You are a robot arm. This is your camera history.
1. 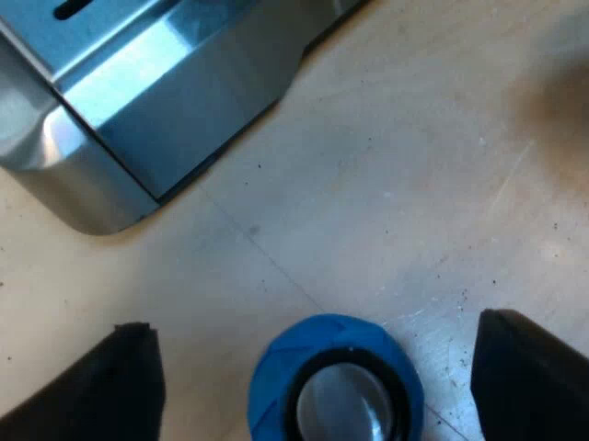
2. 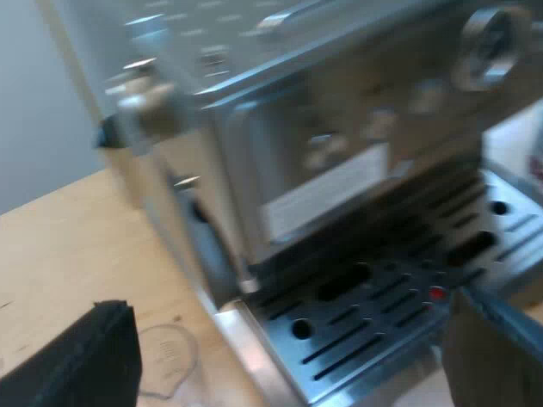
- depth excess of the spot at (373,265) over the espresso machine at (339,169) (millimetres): 213
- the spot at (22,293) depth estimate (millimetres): 553
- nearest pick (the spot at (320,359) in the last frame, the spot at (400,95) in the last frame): spot at (400,95) in the last frame
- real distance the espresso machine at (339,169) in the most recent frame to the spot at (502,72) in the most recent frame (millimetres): 104
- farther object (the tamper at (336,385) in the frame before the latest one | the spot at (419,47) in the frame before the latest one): spot at (419,47) in the frame before the latest one
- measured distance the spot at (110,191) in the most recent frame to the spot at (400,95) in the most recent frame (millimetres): 489
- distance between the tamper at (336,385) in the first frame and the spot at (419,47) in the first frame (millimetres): 142
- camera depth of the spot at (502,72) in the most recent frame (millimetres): 269
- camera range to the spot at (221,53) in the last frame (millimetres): 201
